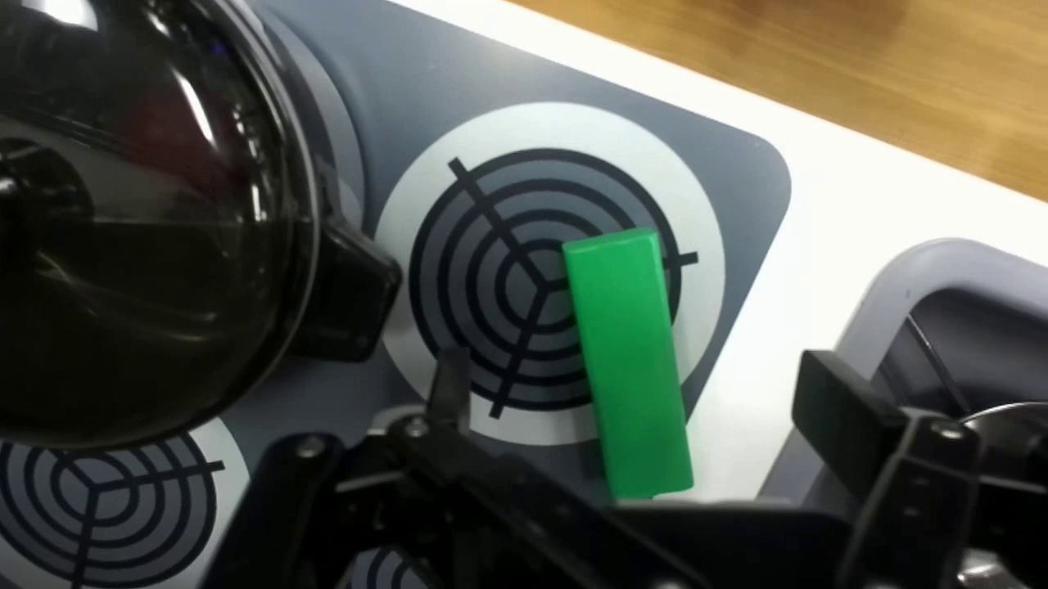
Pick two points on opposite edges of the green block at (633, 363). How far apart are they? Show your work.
Real size ≈ 2.9 cm
Edges: (586, 373), (675, 356)
Apparent size = √((675 - 586)² + (373 - 356)²) = 91 px
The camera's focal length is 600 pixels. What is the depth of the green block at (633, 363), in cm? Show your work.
Depth = focal length × real size / apparent size = 600 × 2.9 / 91 = 19.1 cm
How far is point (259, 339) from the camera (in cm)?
14.3
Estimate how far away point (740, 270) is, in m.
0.20
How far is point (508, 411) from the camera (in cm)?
21.6
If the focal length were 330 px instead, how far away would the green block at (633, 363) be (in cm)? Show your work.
Depth = focal length × real size / apparent size = 330 × 2.9 / 91 = 10.5 cm
